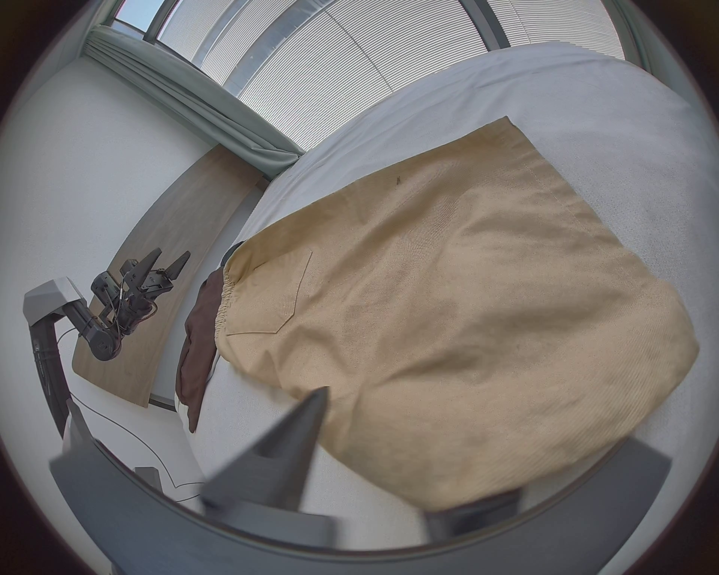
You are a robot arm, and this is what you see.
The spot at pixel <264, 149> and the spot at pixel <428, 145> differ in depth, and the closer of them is the spot at pixel <428, 145>.
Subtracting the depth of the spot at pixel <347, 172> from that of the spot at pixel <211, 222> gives 514 mm.
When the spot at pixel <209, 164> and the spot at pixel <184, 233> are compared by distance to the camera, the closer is the spot at pixel <184, 233>.
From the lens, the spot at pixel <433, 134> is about 231 mm away.
